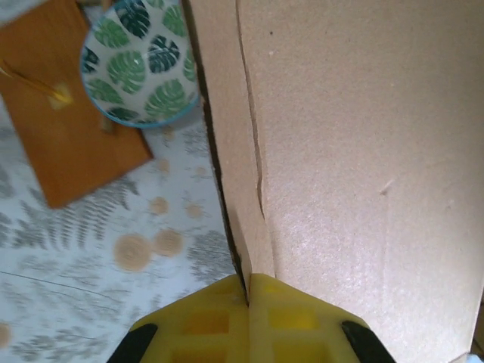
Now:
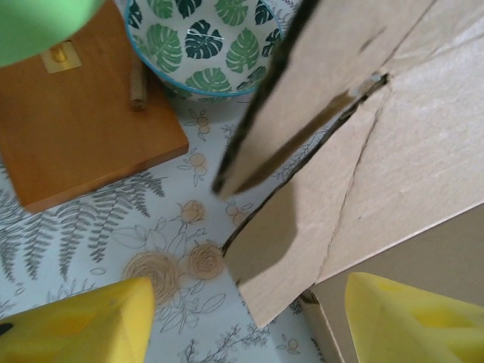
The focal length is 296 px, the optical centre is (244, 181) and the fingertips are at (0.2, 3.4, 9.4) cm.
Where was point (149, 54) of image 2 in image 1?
[110, 86]
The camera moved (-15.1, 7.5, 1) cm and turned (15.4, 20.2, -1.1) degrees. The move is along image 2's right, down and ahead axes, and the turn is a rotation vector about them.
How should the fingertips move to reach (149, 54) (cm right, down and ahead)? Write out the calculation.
In image 1: (110, 86)
Lens distortion: small
With the camera's turn undone = (110, 86) rotated by (-15.4, -20.2, 1.1) degrees = (-32, 152)
Parallax in x = -32 - 149 = -181 px
Pixels from centre = -32 - 244 = -276 px
Depth = (focal length * move right - pixels from centre * move ahead) / parallax = (296 * (-15.1) - (-276) * 1) / (-181) = (-4469.6 - (-276)) / (-181) = -4193.6 / (-181) = 23.2 cm
Right of the camera = (x - centre x) * depth / focal length = (149 - 244) * 23.2 / 296 = -7.4 cm
Down from the camera = (y - centre y) * depth / focal length = (54 - 181) * 23.2 / 296 = -10.0 cm
From the fingertips = (right, down, depth) - fingertips = (-7.4, -10.0, 23.2) - (0.2, 3.4, 9.4) = (-7.6, -13.4, 13.8) cm
Between the fingers? no
